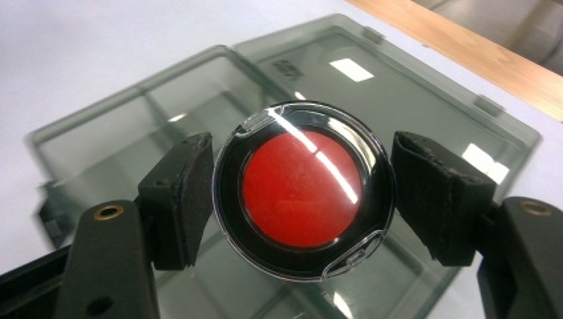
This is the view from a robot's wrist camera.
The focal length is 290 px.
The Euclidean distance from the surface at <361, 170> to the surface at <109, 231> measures 0.067 m.
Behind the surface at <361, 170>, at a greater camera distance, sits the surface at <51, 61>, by 0.162 m.
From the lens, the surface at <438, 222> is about 0.078 m away.
